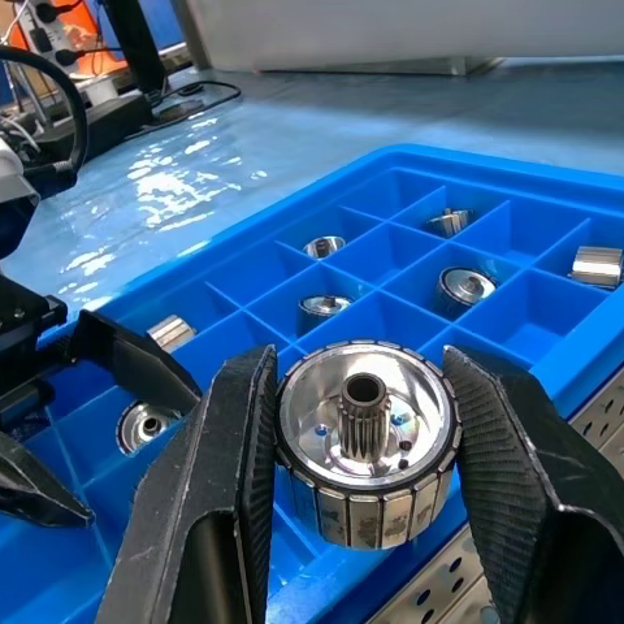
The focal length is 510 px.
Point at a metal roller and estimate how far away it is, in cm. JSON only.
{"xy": [367, 419], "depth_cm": 8.1}
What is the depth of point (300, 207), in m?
0.333
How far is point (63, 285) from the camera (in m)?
0.465
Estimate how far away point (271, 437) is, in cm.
8.4
